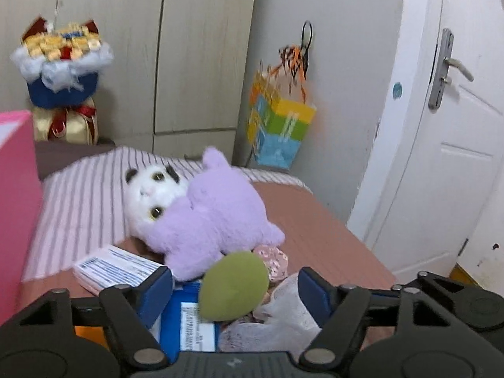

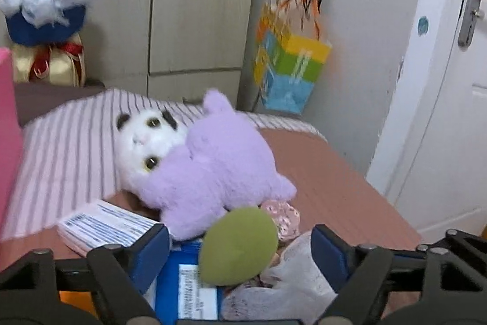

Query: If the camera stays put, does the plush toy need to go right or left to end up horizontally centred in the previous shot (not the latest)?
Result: Right
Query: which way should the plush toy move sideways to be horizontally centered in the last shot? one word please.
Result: Right
